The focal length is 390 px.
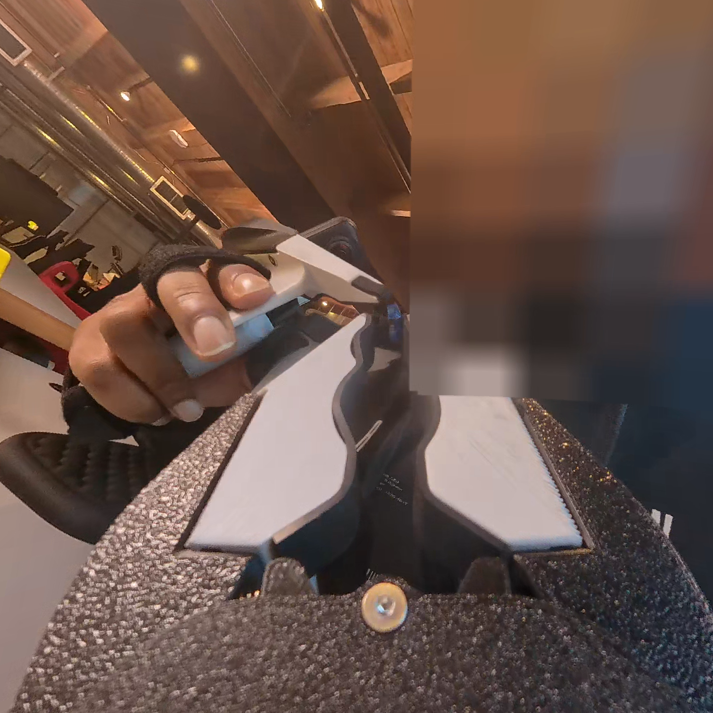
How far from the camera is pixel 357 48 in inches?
112.97

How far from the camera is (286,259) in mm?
171

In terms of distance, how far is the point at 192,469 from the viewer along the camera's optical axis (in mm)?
80

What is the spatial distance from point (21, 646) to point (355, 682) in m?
0.197

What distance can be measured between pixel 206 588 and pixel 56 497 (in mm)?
263

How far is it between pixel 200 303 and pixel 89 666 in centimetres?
12.0

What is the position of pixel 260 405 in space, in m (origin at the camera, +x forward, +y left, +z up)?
(0.095, 0.022, -0.012)

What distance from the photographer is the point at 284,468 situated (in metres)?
0.078

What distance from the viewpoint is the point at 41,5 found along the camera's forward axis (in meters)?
4.371

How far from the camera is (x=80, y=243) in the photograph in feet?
9.774

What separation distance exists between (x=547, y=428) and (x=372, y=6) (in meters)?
3.730

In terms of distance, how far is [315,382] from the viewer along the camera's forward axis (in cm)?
10.1

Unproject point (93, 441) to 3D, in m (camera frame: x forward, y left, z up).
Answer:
(0.358, 0.220, -0.073)

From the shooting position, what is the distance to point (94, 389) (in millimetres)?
182

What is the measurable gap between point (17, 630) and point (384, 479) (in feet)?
0.624

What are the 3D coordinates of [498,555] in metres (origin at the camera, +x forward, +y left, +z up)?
(0.061, -0.023, -0.032)

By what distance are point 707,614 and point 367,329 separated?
0.099m

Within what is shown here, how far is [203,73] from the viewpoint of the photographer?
3.480 metres
